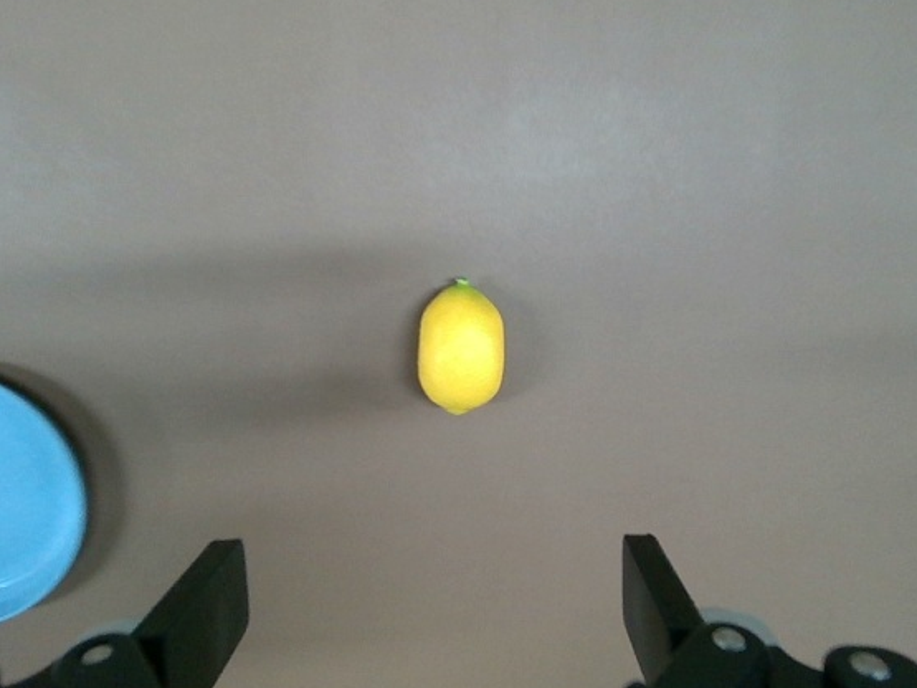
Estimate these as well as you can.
> Distance from the end of the fingers to the blue plate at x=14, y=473, please.
44.6 cm
> Report the distance the lemon lies ahead of the fingertips along the gripper's heading.
24.5 cm
> Looking at the wrist feed, should the fingers be moved up or down to point at the lemon?
up
> Sideways adjustment for the lemon?
right 0.3 cm
